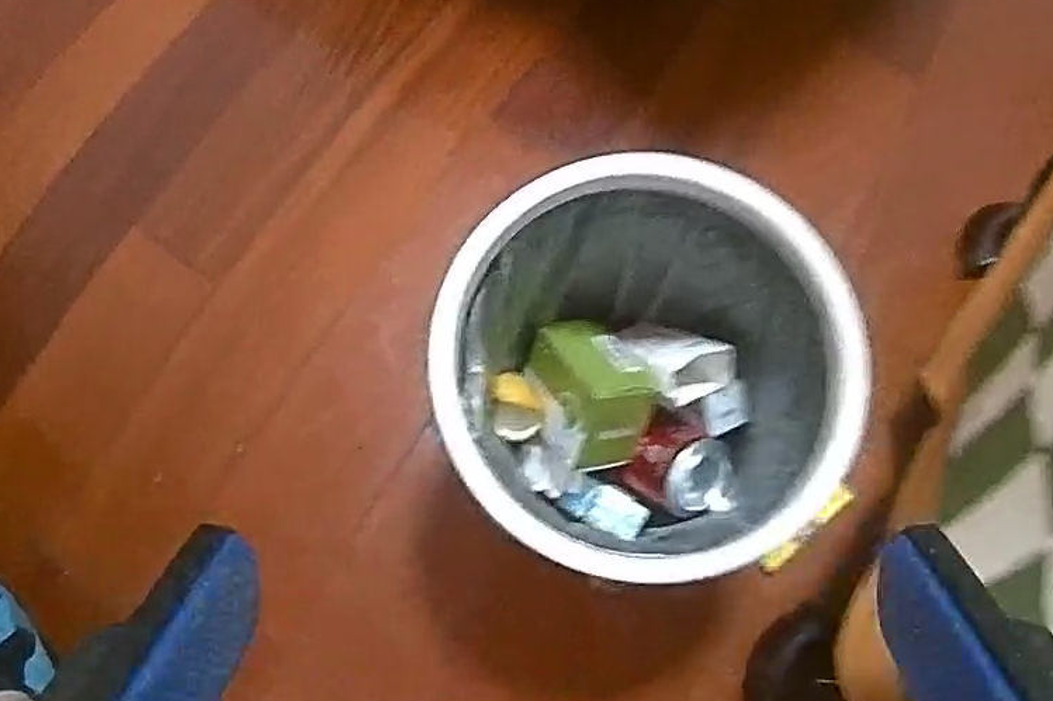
0.12 metres of clearance, enough for the white round trash bin near (630,236)? Reply YES or NO.
=> NO.
how long the green box near (608,395) is (meters)?
=> Approximately 0.104 metres.
Please work out how wide the green box near (608,395) is. In meters, please.
=> Approximately 0.068 metres.
